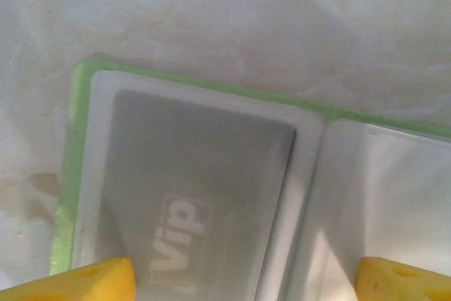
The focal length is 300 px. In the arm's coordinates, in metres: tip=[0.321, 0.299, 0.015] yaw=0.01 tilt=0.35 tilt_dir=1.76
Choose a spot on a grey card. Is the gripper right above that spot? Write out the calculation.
Grey card: pixel (199, 194)
Spot straight below the gripper: (246, 273)
Error right in the image ≈ -0.014 m
Error up in the image ≈ 0.025 m
Image right, in the arm's axes = (cos(yaw), sin(yaw)) = (cos(0.01), sin(0.01)) = (1.000, 0.010)
Image up, in the arm's axes = (-sin(yaw), cos(yaw)) = (-0.010, 1.000)
Move = error right × image right + error up × image up = -0.014 × (1.000, 0.010) + 0.025 × (-0.010, 1.000) = (-0.014, 0.025) m
New position = tip + move = (0.321, 0.299) + (-0.014, 0.025) = (0.307, 0.324) m
Distance to move = √((-0.014)² + 0.025²) = 0.029 m
Lined up (within 0.02 m)? 0.029 ≥ 0.02, so no
